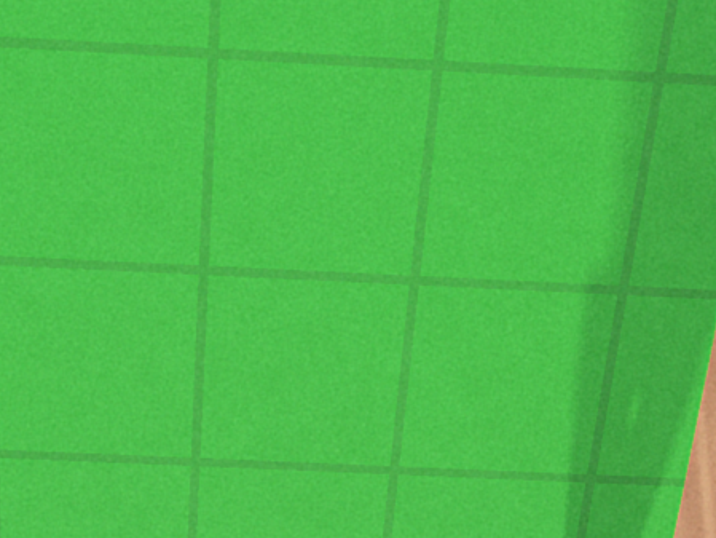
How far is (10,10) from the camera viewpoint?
0.271ft

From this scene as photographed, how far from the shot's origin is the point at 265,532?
101 millimetres

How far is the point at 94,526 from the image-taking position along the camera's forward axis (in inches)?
3.86

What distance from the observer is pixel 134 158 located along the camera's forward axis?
8.8 cm

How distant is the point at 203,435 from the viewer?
3.81 inches

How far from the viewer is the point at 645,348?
3.93 inches
